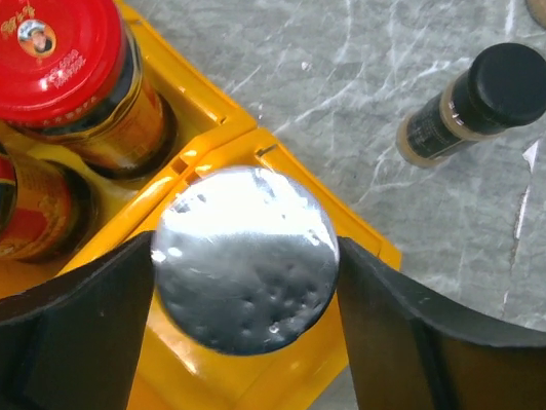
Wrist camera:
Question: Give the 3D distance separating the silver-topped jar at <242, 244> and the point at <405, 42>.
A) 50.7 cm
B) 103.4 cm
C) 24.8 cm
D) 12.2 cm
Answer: C

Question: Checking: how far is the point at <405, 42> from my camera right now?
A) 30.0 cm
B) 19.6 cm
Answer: A

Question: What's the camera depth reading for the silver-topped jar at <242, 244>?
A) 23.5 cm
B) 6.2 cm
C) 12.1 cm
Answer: C

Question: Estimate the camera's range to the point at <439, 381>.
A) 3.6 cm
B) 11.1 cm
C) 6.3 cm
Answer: C

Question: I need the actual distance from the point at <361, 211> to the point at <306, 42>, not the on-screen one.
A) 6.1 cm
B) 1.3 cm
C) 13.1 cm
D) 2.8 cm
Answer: C

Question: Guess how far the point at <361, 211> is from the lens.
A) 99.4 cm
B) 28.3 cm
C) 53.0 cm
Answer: B

